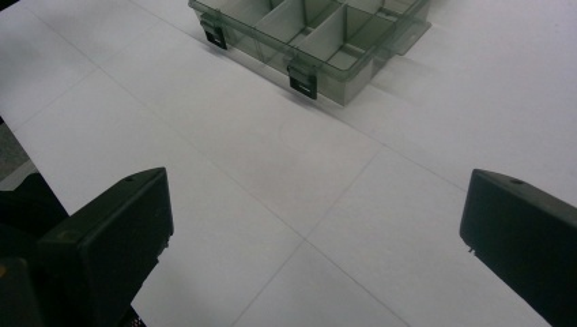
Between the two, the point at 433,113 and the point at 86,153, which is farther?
the point at 86,153

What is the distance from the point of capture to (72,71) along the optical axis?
33.3 cm

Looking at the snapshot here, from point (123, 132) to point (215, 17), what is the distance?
0.454ft

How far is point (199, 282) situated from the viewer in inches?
7.84

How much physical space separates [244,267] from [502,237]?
0.157 meters

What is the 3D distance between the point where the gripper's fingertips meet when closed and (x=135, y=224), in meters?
0.062

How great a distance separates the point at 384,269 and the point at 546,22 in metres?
0.261

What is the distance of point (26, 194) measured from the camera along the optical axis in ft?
0.930

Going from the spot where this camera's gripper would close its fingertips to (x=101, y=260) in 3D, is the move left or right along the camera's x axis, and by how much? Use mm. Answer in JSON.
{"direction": "left", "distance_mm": 47}

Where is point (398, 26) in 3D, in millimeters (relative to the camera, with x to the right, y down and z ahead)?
(84, -104, 224)

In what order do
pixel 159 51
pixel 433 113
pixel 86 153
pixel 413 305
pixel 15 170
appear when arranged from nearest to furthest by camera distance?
pixel 413 305 → pixel 433 113 → pixel 86 153 → pixel 159 51 → pixel 15 170

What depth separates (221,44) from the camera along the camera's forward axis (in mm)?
294

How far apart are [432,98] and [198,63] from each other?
0.740 ft

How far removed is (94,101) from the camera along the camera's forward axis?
303 mm

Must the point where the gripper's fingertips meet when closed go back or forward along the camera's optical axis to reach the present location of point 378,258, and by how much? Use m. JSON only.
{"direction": "forward", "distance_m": 0.074}

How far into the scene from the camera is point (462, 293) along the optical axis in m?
0.170

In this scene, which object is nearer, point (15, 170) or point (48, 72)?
point (48, 72)

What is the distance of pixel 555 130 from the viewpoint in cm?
20.8

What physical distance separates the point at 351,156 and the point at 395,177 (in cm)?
3.5

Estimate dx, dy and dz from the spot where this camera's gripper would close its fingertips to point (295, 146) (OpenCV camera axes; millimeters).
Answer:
(-2, -20, 124)

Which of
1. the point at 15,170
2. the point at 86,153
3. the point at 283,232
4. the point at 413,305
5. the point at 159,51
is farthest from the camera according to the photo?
the point at 15,170

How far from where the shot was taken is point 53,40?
370mm

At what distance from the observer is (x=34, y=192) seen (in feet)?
0.922

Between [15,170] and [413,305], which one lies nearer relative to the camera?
[413,305]

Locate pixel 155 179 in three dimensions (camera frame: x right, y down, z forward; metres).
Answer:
(-0.036, 0.004, 0.081)

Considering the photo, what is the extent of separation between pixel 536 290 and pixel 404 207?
5.14 inches

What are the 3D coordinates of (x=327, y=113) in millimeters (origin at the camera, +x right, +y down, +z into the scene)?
(33, -41, 247)
